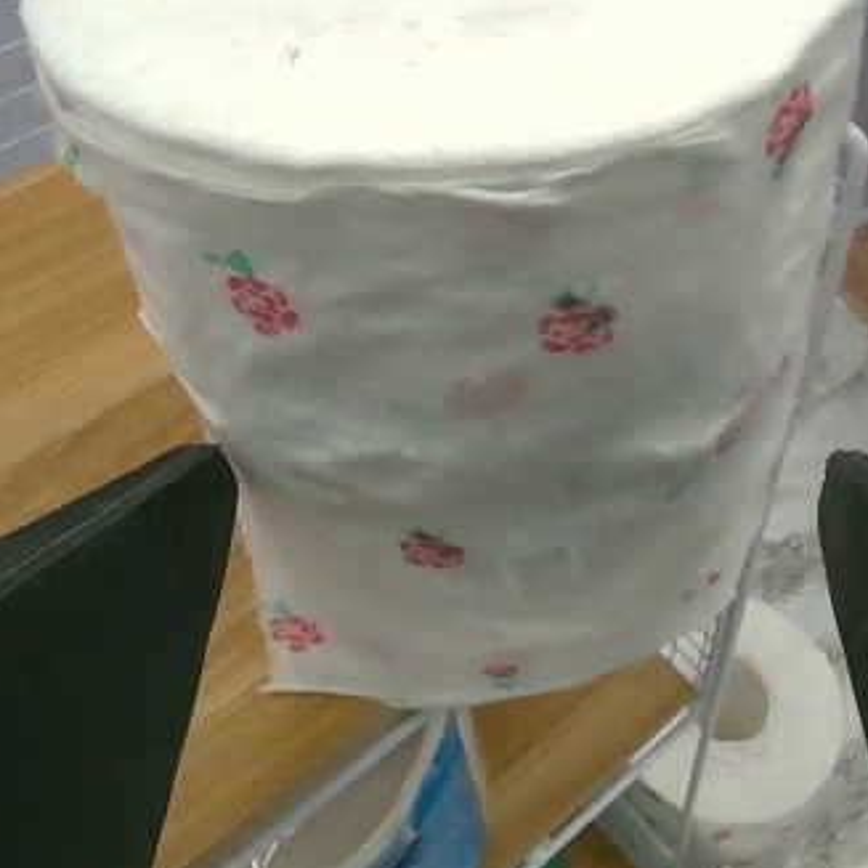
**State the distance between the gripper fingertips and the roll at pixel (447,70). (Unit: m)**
The gap from the gripper tips to the roll at pixel (447,70) is around 0.064 meters.

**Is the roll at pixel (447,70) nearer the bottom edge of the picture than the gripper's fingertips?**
No.

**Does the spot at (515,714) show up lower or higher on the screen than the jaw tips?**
In the picture, the spot at (515,714) appears lower than the jaw tips.

